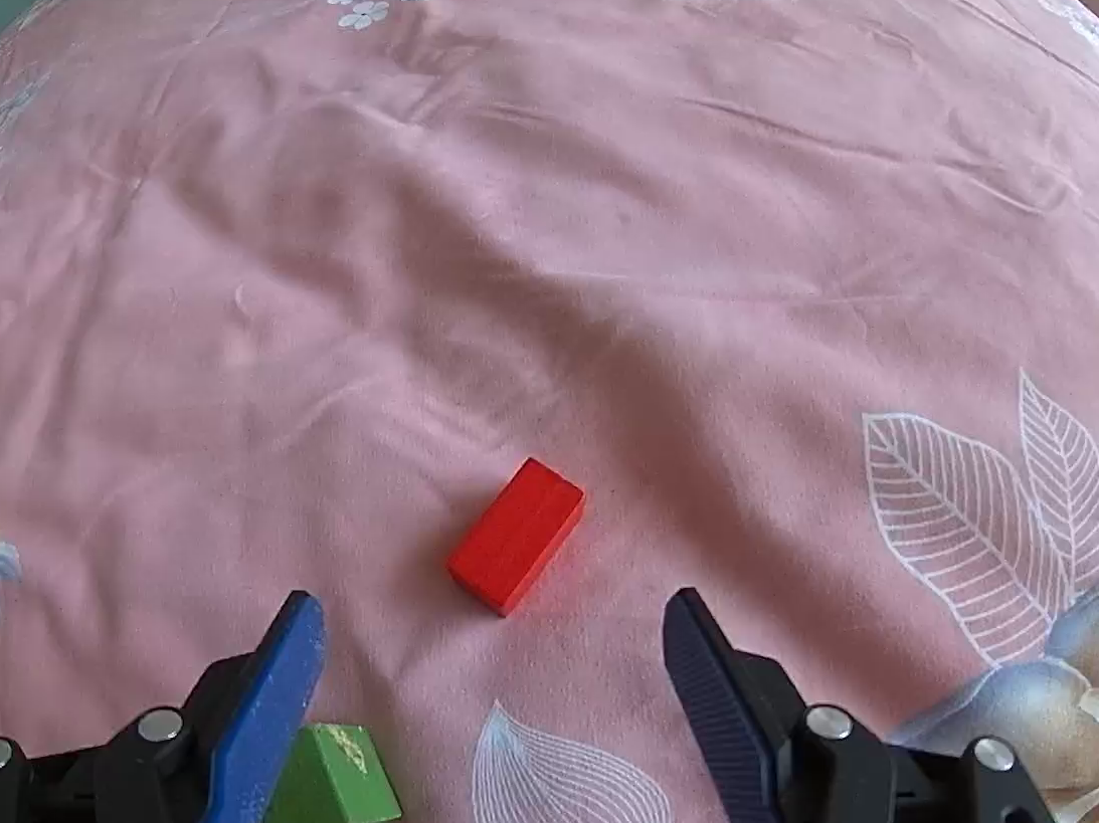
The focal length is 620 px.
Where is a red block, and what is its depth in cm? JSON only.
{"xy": [506, 552], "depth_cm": 16.3}
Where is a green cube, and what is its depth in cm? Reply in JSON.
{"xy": [333, 787], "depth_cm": 13.5}
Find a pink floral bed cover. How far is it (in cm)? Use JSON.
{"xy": [646, 148], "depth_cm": 22.9}
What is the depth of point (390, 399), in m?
0.208
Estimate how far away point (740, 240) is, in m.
0.203
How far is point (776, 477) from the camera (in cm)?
16.6
